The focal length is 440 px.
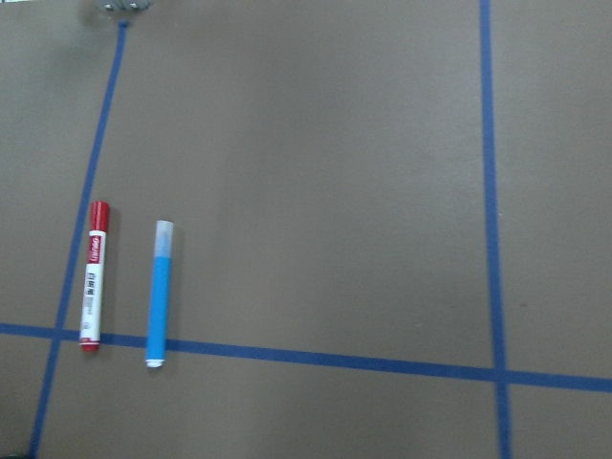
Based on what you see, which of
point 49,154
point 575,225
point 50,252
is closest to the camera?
point 575,225

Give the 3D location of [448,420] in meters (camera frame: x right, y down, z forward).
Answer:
(0.109, 0.149, 0.340)

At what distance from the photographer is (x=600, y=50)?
1.340 feet

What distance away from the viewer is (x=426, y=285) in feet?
1.23

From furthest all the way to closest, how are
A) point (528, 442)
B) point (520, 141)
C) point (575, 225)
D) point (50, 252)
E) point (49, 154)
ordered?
point (49, 154), point (50, 252), point (520, 141), point (575, 225), point (528, 442)

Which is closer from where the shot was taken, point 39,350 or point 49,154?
point 39,350

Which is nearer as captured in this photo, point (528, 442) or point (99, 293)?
point (528, 442)

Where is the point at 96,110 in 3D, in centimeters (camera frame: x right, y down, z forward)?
(-23.4, -13.1, 49.1)

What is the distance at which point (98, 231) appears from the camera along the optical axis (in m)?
0.43

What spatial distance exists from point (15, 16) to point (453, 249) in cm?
60.1

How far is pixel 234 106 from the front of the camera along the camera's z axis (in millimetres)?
460

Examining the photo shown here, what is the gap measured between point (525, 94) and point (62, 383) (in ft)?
1.65

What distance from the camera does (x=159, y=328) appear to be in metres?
0.39

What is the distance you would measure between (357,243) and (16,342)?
34.0cm

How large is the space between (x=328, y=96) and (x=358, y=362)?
10.15 inches

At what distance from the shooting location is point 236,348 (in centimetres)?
38.5

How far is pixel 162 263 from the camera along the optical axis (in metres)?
0.41

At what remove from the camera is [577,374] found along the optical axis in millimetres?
335

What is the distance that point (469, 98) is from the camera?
0.42m

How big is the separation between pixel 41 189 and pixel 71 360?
18.7cm

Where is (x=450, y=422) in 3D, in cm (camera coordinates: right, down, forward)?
(11.1, 15.0, 34.0)

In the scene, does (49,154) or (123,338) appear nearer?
(123,338)

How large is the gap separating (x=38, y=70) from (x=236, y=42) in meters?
0.25
